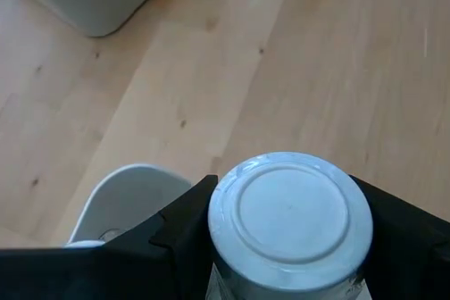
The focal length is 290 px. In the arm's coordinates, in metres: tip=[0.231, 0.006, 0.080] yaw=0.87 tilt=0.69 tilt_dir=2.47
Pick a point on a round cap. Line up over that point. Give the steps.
Round cap: at (289, 212)
Spot straight below the gripper: (277, 192)
Offset right in the picture ≈ 0.001 m
Offset up in the picture ≈ -0.011 m
Picture right, in the arm's axes = (cos(yaw), sin(yaw)) = (cos(0.87), sin(0.87)) = (0.645, 0.764)
Picture up, in the arm's axes = (-sin(yaw), cos(yaw)) = (-0.764, 0.645)
Move = offset right · picture right + offset up · picture up = 0.001 · (0.645, 0.764) + (-0.011) · (-0.764, 0.645) = (0.009, -0.006) m
New position = tip + move = (0.231, 0.006) + (0.009, -0.006) = (0.240, 0.000) m
Distance to move = √(0.009² + (-0.006)²) = 0.011 m
Lined up already (within 0.02 m)? 0.011 < 0.02, so yes
